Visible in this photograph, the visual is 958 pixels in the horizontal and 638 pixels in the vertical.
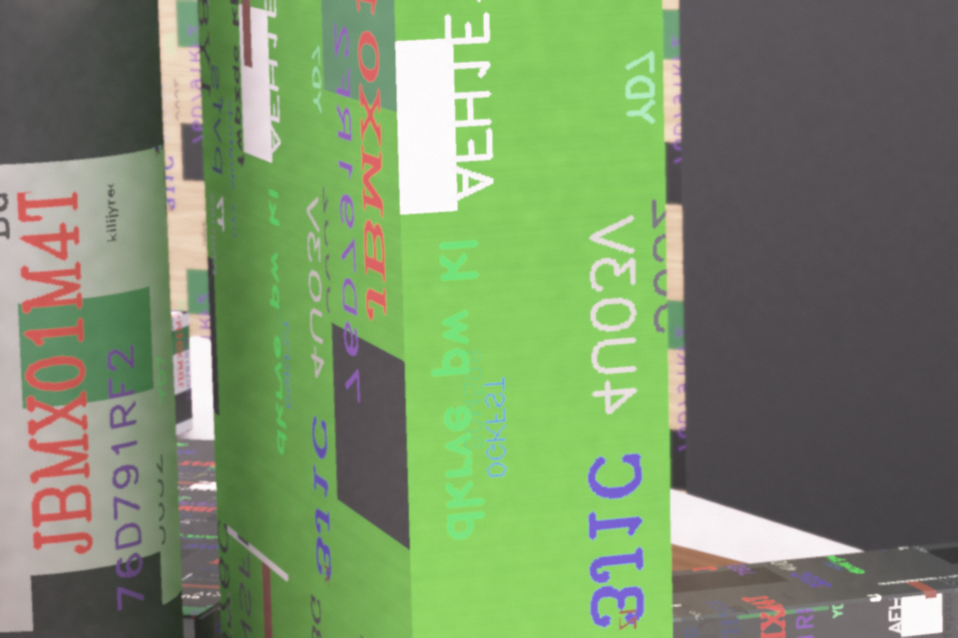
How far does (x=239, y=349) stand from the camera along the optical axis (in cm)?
83.2

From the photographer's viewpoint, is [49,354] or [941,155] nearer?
[49,354]

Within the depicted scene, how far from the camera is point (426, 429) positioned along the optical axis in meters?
0.704

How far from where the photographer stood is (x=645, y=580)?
0.724 m

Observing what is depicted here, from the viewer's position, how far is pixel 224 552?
2.833 feet

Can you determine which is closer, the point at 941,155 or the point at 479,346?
the point at 479,346

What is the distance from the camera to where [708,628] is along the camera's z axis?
804 mm

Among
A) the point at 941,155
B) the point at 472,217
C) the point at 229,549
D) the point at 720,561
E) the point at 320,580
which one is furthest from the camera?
the point at 941,155

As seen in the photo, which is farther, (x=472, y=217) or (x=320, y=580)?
(x=320, y=580)

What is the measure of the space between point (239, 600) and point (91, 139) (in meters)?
0.130

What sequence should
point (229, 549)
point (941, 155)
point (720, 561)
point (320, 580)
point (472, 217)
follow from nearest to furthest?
point (472, 217)
point (320, 580)
point (229, 549)
point (720, 561)
point (941, 155)

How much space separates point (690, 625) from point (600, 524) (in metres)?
0.091

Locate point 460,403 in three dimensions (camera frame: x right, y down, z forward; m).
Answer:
(-0.004, 0.017, 0.705)

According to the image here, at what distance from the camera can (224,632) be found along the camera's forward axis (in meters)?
0.870

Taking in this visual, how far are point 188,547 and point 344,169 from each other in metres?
0.240

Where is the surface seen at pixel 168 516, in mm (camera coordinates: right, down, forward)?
(-75, 48, 826)

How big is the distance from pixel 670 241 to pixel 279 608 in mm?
2679

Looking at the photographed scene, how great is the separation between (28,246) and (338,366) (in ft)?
0.289

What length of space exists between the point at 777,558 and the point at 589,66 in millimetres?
357

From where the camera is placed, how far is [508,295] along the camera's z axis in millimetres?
705

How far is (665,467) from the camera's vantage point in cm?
72.2

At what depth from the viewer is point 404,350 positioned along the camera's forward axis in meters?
0.700

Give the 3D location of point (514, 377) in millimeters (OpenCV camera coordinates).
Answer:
(7, 12, 708)
